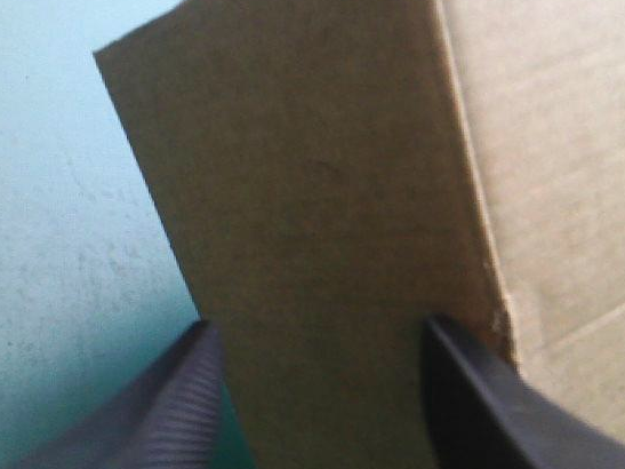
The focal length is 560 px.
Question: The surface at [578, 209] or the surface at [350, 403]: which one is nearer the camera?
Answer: The surface at [578, 209]

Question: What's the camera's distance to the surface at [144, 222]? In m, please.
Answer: 0.406m

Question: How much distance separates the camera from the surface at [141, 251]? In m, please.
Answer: 0.394m

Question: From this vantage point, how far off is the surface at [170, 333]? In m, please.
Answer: 0.376m

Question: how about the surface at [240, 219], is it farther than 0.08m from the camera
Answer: Yes

